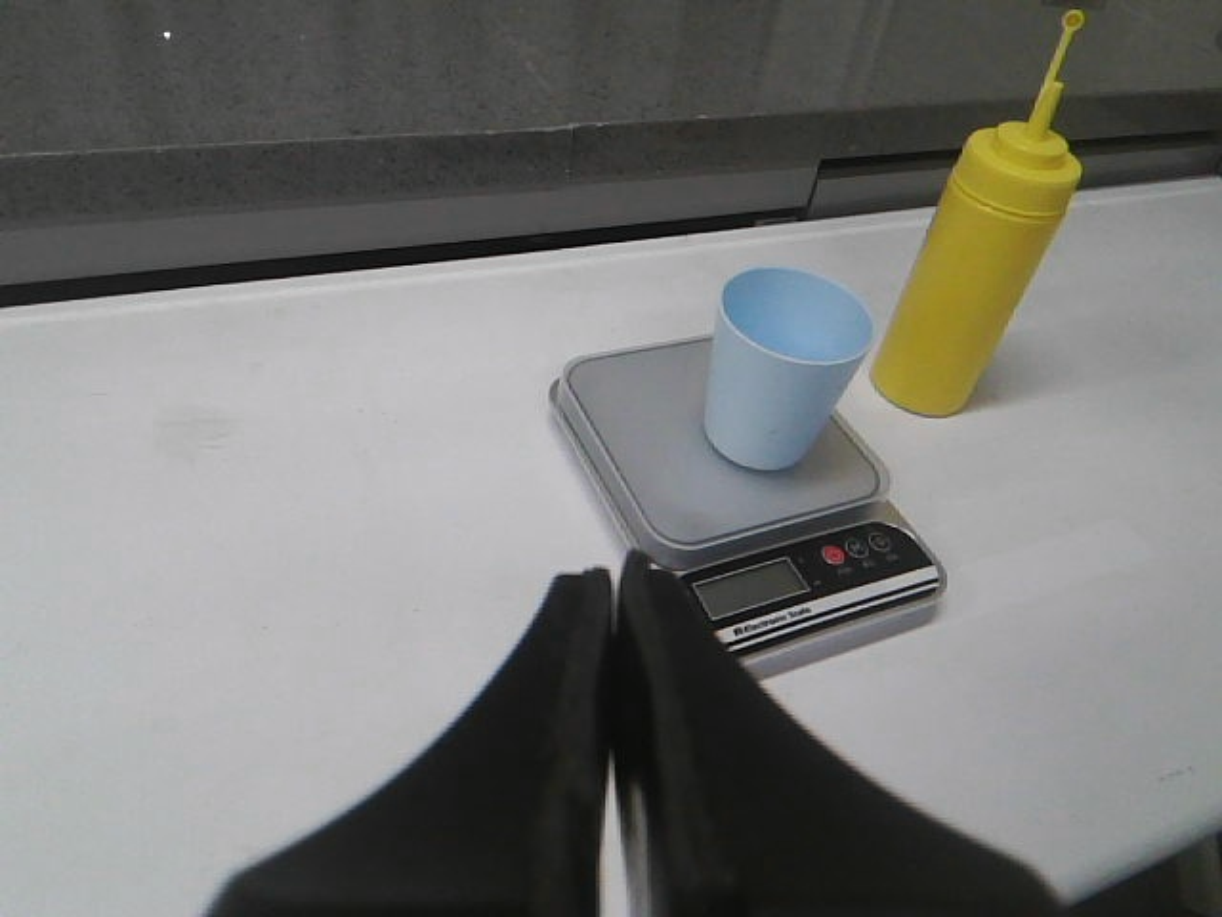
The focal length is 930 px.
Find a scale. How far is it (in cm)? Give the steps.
Location: (804, 568)
Endpoints: (615, 352), (881, 637)
Span in the image = sqrt((881 - 615)^2 + (637 - 352)^2) = 390 px
Actual span: about 20.8 cm
Depth = focal length * actual span / span in the image = 930 * 20.8 / 390 = 49.6 cm
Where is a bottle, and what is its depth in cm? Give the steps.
Location: (1012, 182)
Endpoints: (906, 407), (1060, 83)
Span in the image = sqrt((1060 - 906)^2 + (407 - 83)^2) = 359 px
Actual span: about 20.1 cm
Depth = focal length * actual span / span in the image = 930 * 20.1 / 359 = 52.1 cm
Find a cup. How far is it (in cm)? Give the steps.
Location: (791, 335)
Endpoints: (761, 468), (807, 273)
Span in the image = sqrt((807 - 761)^2 + (468 - 273)^2) = 200 px
Actual span: about 10.0 cm
Depth = focal length * actual span / span in the image = 930 * 10.0 / 200 = 46.5 cm
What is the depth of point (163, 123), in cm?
53.8
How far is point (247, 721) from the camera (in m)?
0.385
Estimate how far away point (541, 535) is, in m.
0.478
